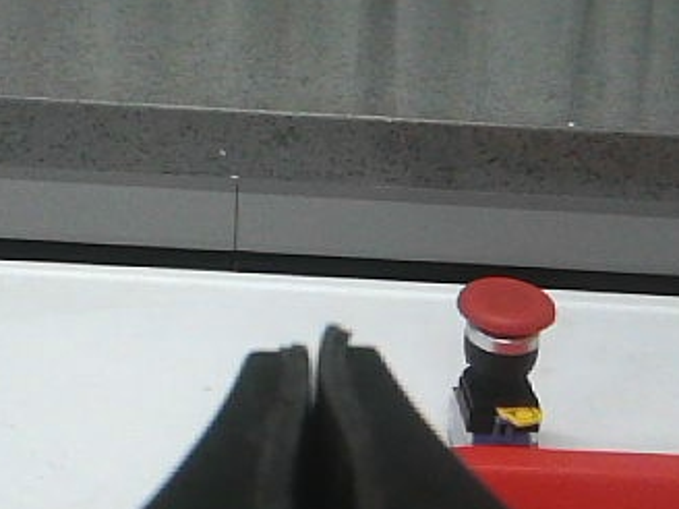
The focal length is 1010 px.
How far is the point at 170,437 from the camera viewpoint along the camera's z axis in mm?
442

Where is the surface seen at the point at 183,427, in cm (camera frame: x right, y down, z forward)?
(-6.8, 7.5, 44.9)

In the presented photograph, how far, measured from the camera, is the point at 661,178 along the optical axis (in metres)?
0.551

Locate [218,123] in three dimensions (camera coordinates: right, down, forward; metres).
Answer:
(-0.065, -0.071, 0.541)

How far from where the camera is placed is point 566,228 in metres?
0.578

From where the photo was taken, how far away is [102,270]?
573 mm

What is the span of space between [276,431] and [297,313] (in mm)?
444

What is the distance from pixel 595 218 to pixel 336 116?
15.8cm

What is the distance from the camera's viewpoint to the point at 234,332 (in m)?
0.522

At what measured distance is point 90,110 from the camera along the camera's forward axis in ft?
1.767

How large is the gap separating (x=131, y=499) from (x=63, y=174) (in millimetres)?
220

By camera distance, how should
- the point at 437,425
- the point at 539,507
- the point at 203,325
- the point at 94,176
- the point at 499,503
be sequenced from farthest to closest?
1. the point at 94,176
2. the point at 203,325
3. the point at 437,425
4. the point at 539,507
5. the point at 499,503

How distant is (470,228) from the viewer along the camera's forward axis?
0.578 m

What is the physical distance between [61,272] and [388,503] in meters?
0.510

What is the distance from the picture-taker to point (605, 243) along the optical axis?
1.914 feet

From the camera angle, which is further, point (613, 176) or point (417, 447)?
point (613, 176)

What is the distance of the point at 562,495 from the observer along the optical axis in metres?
0.389

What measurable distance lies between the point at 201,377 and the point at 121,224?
0.133 metres

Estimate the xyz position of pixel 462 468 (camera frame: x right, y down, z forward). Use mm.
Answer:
(11, 19, 90)

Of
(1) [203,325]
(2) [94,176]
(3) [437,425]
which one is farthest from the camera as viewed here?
(2) [94,176]

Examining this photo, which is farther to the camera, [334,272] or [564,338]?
[334,272]

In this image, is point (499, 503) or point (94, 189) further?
point (94, 189)

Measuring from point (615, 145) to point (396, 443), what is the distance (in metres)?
0.477
